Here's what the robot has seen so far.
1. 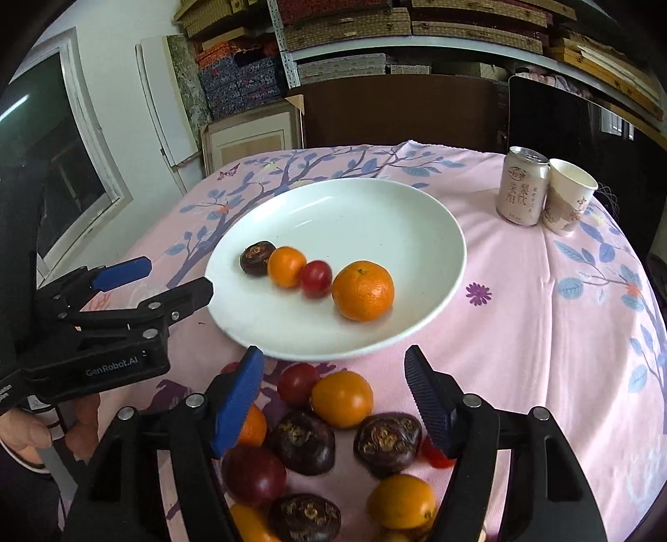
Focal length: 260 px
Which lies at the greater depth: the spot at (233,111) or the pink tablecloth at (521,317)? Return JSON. {"estimate": "spot at (233,111)"}
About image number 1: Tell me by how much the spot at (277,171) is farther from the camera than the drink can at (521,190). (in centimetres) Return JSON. {"estimate_cm": 23.6}
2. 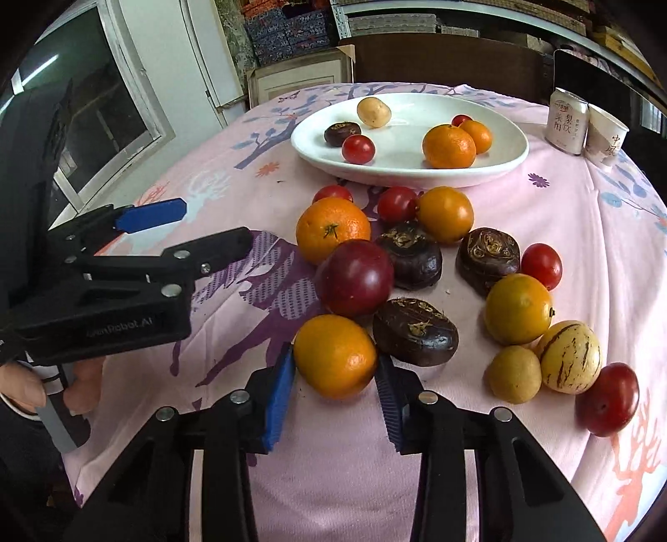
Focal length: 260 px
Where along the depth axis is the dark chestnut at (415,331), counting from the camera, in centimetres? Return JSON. {"estimate_cm": 10.0}
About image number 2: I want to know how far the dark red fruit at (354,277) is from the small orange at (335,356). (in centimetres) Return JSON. {"estimate_cm": 3.4}
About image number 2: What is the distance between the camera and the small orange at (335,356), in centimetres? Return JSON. {"estimate_cm": 10.1}
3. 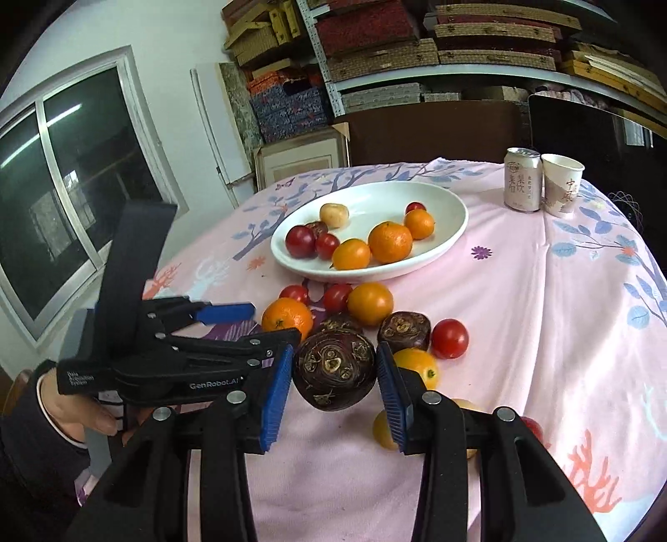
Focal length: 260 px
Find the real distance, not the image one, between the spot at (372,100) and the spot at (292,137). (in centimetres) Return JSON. {"estimate_cm": 49.2}
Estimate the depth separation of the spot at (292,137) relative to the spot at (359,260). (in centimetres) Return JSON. {"estimate_cm": 100.9}
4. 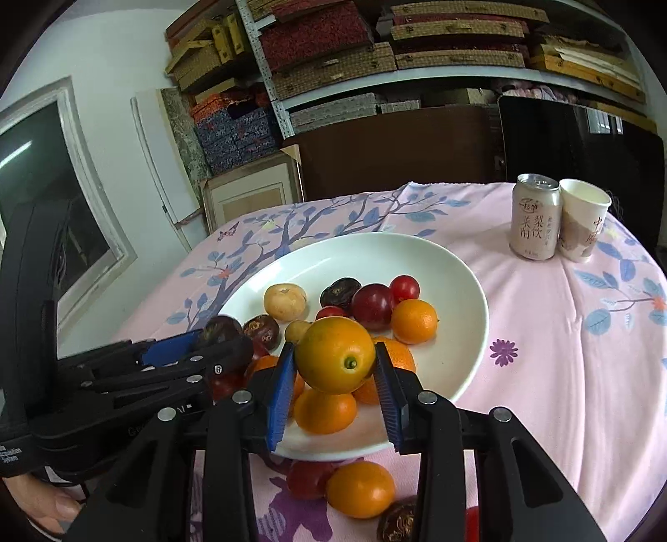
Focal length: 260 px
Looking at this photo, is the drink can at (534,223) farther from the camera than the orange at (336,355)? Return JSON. {"estimate": true}
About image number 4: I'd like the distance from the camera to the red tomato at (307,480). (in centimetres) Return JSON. {"estimate_cm": 11.9}
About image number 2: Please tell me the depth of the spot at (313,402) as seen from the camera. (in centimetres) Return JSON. {"estimate_cm": 12.2}
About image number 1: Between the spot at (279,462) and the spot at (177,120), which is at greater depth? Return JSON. {"estimate": "spot at (177,120)"}
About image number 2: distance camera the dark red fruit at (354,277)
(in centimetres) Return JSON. {"estimate_cm": 10.9}
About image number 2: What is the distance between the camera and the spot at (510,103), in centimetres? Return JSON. {"estimate_cm": 31.4}
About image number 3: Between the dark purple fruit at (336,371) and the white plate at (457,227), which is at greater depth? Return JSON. {"estimate": "white plate"}
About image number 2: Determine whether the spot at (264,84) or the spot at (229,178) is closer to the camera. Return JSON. {"estimate": "spot at (229,178)"}
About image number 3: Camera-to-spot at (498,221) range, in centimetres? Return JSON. {"estimate_cm": 29.5}
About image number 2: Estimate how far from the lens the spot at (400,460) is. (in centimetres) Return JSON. {"estimate_cm": 9.6}
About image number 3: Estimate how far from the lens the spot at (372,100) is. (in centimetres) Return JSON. {"estimate_cm": 100.3}
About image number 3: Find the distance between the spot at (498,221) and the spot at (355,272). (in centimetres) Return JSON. {"estimate_cm": 23.0}
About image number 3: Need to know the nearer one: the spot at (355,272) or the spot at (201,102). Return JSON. {"estimate": "spot at (355,272)"}
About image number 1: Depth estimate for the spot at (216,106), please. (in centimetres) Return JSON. {"estimate_cm": 111.7}
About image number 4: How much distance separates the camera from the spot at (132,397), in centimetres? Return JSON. {"estimate_cm": 7.1}
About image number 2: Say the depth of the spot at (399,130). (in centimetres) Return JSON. {"estimate_cm": 26.8}
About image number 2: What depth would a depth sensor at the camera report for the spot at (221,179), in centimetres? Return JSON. {"estimate_cm": 29.1}
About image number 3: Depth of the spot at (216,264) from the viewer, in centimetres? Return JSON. {"estimate_cm": 40.4}
